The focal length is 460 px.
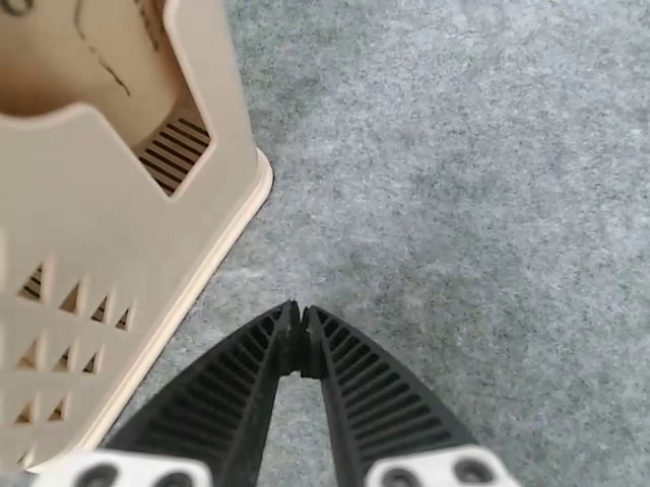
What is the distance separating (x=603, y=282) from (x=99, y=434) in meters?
0.194

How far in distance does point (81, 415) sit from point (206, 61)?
11.4 cm

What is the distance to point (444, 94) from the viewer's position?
0.210 metres

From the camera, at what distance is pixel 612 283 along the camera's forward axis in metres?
0.180

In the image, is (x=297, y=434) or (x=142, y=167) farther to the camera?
(x=297, y=434)

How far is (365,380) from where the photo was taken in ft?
0.324

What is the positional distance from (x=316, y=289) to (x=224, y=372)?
81 mm

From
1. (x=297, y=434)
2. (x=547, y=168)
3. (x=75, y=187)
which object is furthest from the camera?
(x=547, y=168)

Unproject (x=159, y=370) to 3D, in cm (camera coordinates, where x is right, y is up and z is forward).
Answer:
(-6.5, -4.7, 17.0)

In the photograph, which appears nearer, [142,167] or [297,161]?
[142,167]

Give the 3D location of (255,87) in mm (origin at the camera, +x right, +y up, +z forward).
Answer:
(-37, 72, 211)

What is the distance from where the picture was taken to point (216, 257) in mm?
180

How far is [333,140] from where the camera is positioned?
0.661ft

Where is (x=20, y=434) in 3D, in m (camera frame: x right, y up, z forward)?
(-0.080, -0.049, 0.116)

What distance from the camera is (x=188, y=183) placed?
0.134 meters

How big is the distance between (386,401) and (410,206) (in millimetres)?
112

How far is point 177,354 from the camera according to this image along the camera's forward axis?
6.74 inches

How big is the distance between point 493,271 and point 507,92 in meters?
0.087

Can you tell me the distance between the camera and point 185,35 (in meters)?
0.099

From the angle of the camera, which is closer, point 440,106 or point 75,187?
point 75,187

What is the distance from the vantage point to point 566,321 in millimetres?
175

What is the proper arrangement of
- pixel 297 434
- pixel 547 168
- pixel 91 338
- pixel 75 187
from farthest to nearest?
pixel 547 168 > pixel 297 434 > pixel 91 338 > pixel 75 187

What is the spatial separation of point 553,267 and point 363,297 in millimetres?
76
